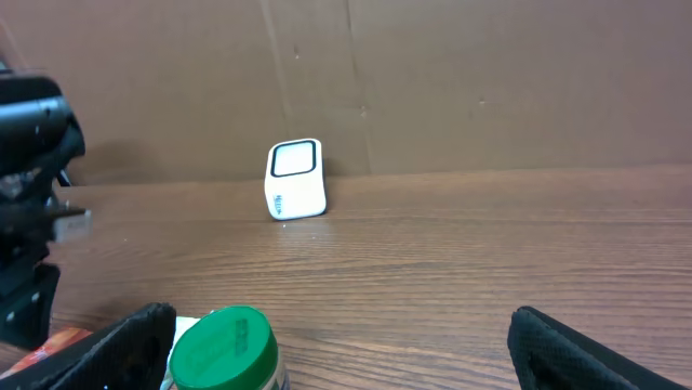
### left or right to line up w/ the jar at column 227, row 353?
Easy: left.

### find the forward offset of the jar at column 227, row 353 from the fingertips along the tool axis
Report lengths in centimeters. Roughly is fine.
About 9 cm.

